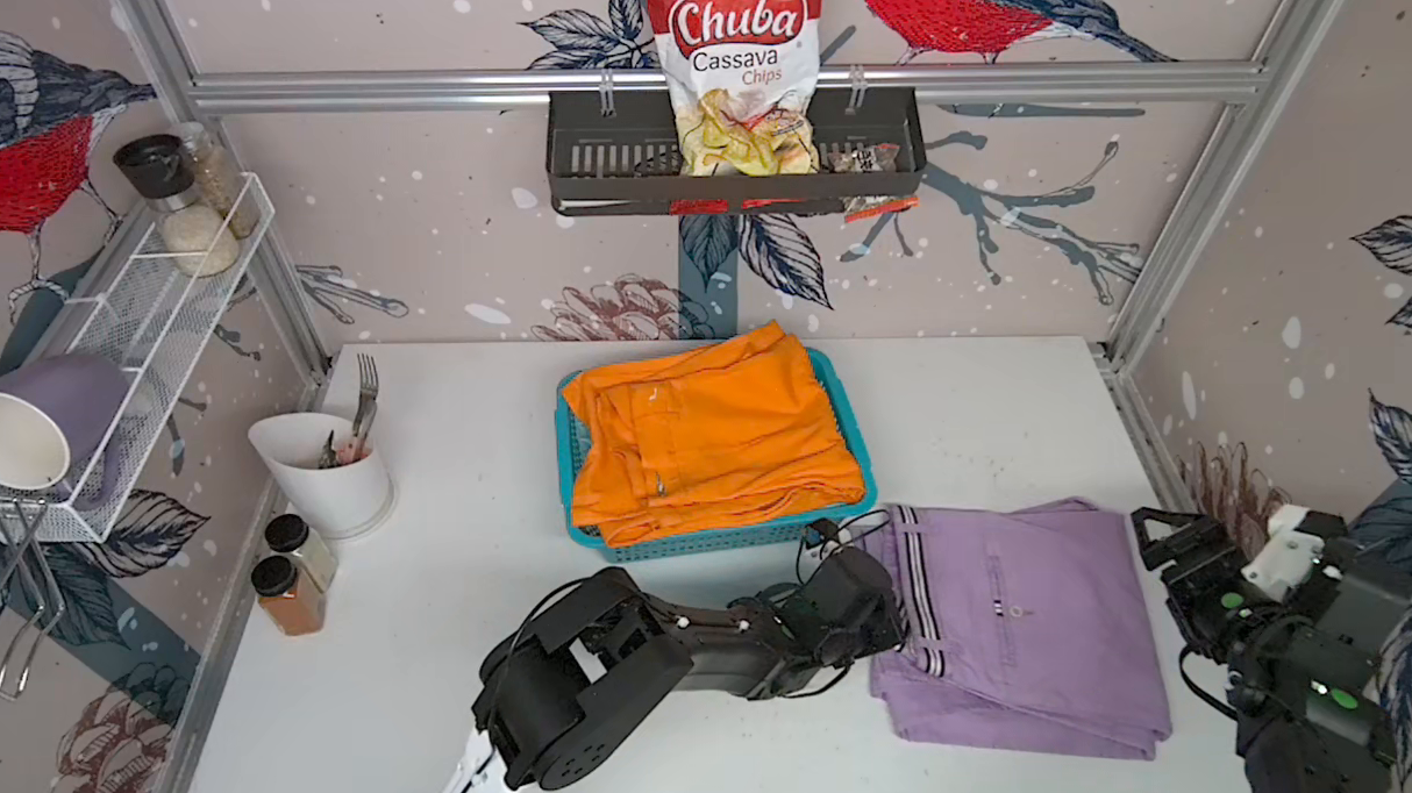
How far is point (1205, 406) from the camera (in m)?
1.10
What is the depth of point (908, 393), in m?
1.19
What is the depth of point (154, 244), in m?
0.85
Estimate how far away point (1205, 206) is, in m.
1.05
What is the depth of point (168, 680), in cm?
93.8
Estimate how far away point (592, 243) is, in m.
1.16
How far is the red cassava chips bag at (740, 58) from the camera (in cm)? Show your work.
Actual size ~ 16.0 cm
Endpoints: (660, 63), (820, 54)
Size in pixels = sqrt((820 - 660)**2 + (63 - 54)**2) = 160 px
Focal length ~ 850 px
Distance = focal length * actual size / size in pixels = 850 * 16.0 / 160 = 85.0 cm
